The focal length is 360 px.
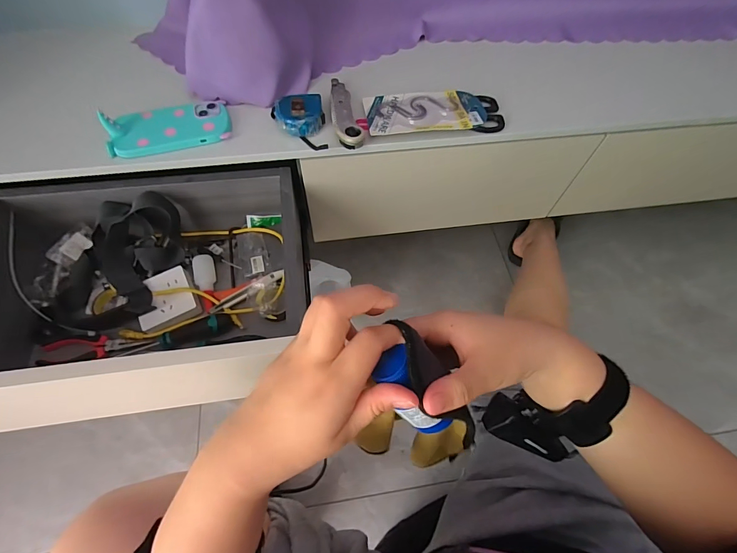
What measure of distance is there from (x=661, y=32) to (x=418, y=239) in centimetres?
63.6

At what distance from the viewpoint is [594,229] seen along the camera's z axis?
1.220 m

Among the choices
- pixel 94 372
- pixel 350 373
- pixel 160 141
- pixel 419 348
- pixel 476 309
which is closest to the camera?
pixel 350 373

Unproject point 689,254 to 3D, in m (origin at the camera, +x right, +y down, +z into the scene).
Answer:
(0.972, -0.065, 1.088)

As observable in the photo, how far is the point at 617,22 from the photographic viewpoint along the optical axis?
669 millimetres

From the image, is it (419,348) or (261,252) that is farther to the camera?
(261,252)

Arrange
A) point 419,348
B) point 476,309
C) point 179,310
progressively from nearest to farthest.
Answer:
point 419,348
point 179,310
point 476,309

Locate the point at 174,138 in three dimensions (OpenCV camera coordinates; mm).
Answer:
(-271, -193, 504)

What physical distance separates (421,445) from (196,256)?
0.481 metres

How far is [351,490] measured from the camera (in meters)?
0.718

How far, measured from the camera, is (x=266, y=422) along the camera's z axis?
21.0 cm

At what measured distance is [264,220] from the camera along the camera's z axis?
655 mm

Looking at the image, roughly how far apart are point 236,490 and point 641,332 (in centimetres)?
103.1

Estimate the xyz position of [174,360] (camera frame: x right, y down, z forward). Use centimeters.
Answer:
(-40.5, 17.4, 75.1)

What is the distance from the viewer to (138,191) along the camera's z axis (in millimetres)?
568

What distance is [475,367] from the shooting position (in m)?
0.236

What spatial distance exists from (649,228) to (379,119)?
3.535ft

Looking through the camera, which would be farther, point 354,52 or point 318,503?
point 318,503

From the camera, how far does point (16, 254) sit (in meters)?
0.544

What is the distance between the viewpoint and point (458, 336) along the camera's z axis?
0.253 meters

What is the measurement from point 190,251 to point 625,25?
906 mm

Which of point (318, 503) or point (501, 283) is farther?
point (501, 283)

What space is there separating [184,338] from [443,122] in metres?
0.514
